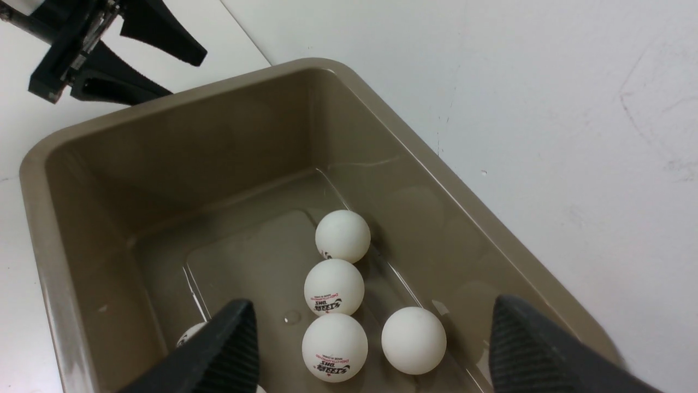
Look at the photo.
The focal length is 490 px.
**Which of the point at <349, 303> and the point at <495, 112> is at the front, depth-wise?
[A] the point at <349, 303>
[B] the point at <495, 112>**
B

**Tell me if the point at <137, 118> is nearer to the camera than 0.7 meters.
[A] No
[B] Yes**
B

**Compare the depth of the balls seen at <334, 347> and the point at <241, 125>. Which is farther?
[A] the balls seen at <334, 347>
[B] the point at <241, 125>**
B

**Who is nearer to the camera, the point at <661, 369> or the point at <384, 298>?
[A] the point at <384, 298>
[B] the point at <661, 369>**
B

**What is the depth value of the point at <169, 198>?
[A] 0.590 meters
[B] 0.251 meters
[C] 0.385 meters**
C

